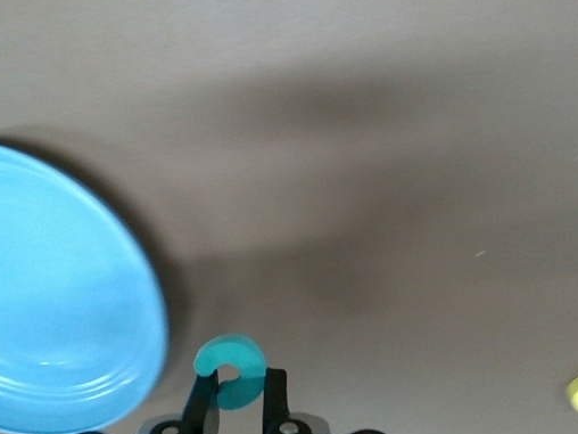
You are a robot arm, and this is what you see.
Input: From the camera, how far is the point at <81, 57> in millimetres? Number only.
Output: 215
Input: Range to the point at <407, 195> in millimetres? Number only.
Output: 235
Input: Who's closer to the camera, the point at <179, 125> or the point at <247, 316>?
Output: point at <179, 125>
